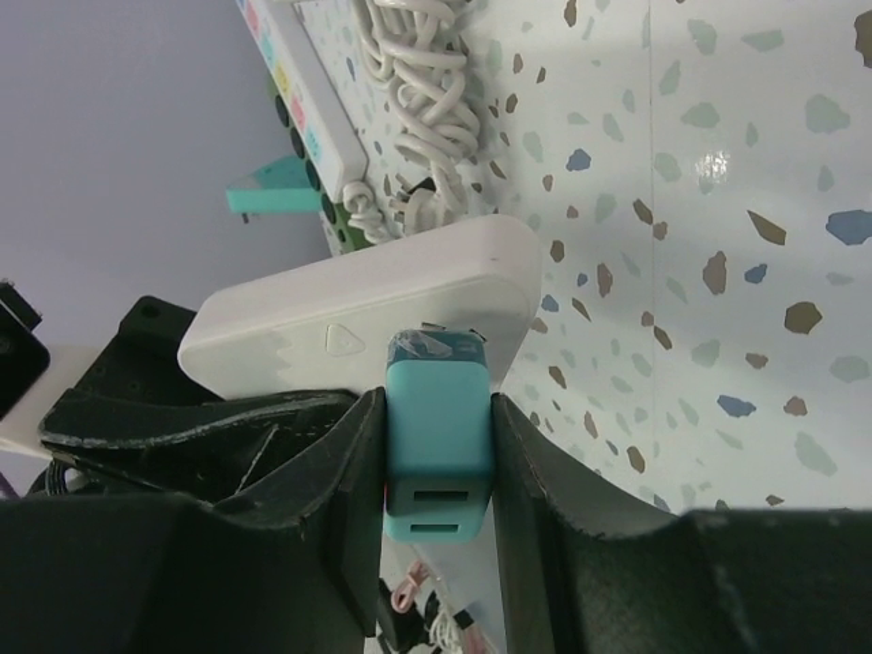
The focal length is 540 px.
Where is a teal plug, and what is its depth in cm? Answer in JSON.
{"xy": [438, 423], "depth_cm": 12.8}
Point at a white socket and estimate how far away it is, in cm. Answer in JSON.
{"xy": [368, 307], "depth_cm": 16.4}
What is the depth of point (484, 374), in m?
0.135
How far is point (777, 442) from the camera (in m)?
0.242
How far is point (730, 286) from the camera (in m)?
0.232
